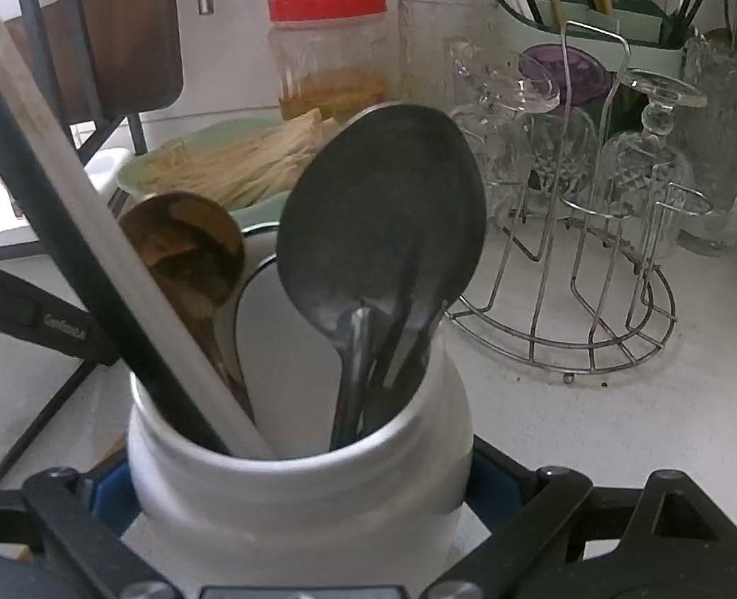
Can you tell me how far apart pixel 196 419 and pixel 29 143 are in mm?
53

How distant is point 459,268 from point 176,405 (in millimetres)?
54

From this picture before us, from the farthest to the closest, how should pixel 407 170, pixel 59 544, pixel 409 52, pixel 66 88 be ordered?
1. pixel 409 52
2. pixel 66 88
3. pixel 407 170
4. pixel 59 544

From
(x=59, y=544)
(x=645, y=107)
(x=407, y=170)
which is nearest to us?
(x=59, y=544)

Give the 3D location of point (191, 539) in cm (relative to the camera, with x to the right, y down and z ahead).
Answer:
(-3.2, 4.5, 8.5)

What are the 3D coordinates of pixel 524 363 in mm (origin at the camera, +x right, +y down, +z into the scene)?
(94, 37, 301)

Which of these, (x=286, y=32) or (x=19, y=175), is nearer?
(x=19, y=175)

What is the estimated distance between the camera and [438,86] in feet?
1.351

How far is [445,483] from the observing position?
0.318 ft

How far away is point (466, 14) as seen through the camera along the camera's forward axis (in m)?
0.410

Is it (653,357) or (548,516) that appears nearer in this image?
(548,516)

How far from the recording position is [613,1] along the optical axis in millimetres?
342

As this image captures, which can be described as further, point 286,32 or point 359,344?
point 286,32

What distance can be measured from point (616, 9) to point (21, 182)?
17.29 inches

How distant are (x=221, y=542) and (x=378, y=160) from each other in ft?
0.238

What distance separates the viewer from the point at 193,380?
82 mm

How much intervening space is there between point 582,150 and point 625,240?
9.1 centimetres

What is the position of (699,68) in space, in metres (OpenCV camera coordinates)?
(0.261, -0.177, 0.315)

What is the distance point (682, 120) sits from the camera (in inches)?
11.39

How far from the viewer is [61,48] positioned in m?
0.303

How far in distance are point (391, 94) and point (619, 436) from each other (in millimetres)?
293

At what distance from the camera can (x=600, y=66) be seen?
10.15 inches

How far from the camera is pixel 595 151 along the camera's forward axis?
28.5cm
